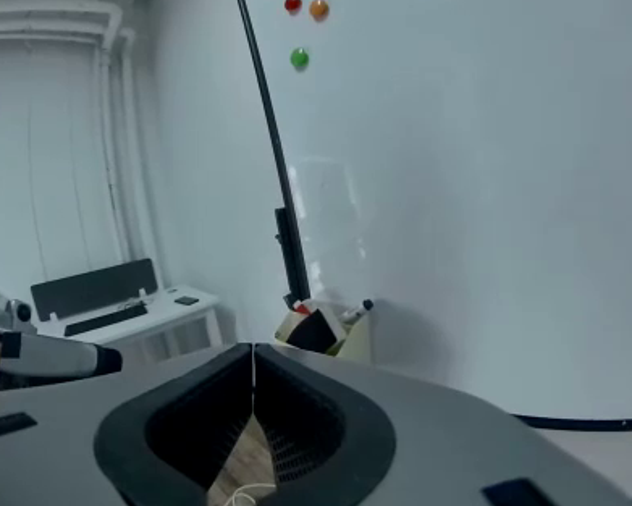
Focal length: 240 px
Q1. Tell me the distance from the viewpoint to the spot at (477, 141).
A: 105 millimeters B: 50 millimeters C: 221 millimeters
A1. C

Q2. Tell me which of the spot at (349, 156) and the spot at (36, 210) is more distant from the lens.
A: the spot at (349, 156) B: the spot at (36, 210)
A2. B

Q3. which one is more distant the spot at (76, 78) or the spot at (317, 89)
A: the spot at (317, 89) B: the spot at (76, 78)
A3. B

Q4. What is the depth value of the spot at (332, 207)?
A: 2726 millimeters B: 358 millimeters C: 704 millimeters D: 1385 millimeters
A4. B

